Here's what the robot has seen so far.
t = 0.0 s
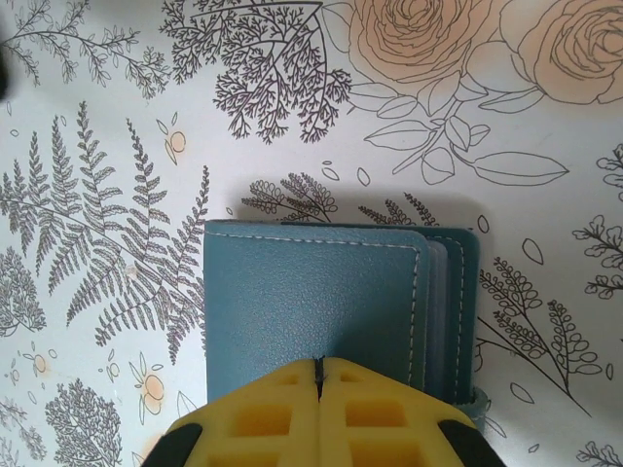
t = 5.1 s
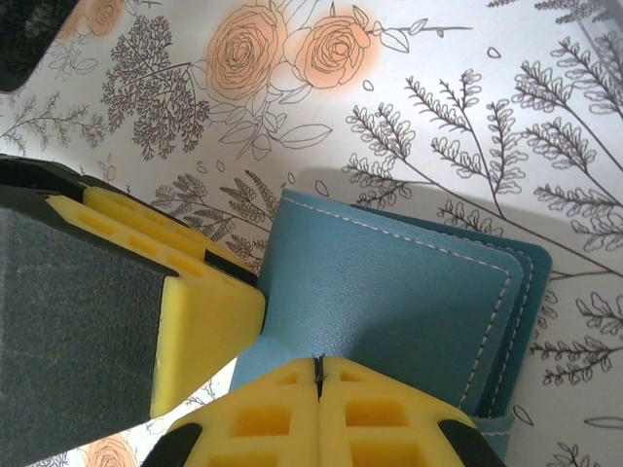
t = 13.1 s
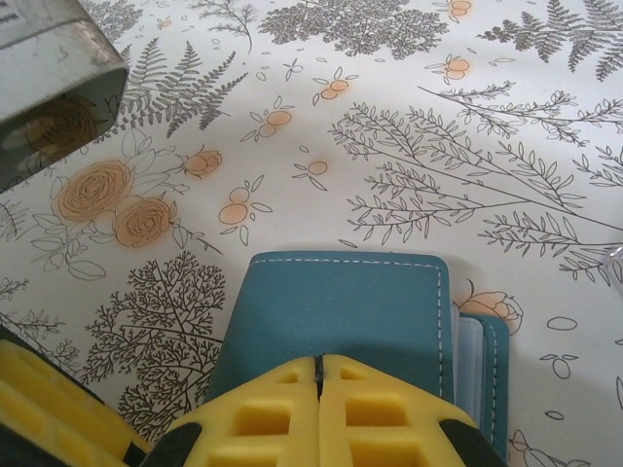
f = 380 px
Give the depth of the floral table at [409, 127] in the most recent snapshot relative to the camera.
It's 15.8 centimeters away.

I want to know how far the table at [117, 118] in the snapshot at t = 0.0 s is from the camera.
Around 15.1 centimeters.

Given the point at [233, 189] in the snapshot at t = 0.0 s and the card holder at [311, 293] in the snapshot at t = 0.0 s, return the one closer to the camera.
It's the card holder at [311, 293] in the snapshot at t = 0.0 s.

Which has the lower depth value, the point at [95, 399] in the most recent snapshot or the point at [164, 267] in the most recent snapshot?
The point at [95, 399] in the most recent snapshot is the nearer one.

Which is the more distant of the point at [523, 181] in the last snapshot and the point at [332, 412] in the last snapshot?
Farther: the point at [523, 181] in the last snapshot

